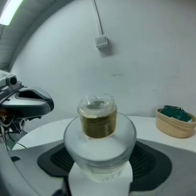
distant one of the point at column 133, row 67, the point at column 57, row 52: the point at column 57, row 52
the point at column 91, row 81/the point at column 157, row 138 closer to camera: the point at column 157, row 138
the point at column 91, row 81 → the point at column 146, row 110 length: 19 inches
the point at column 113, row 50 distance to camera: 19 inches
sensor-to-point at column 146, row 110 distance: 19 inches
camera range to the point at column 126, row 77: 19 inches
